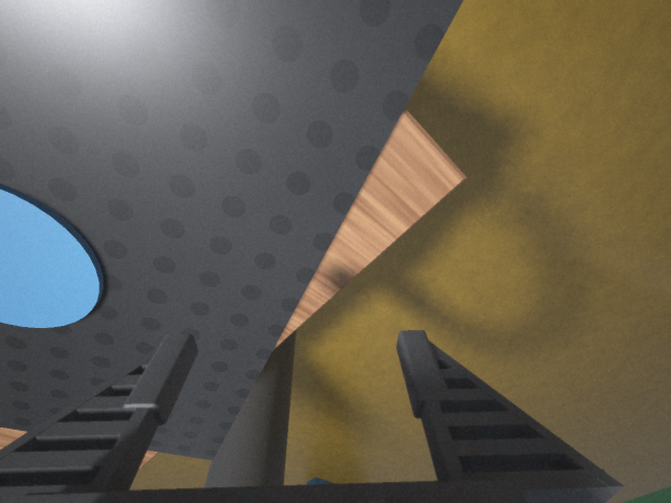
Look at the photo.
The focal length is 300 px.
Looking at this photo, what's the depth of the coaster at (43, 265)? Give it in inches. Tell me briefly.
The camera is separated from the coaster at (43, 265) by 6.4in.

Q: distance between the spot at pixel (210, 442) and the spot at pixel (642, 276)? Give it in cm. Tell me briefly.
The distance separating the spot at pixel (210, 442) and the spot at pixel (642, 276) is roughly 183.1cm.

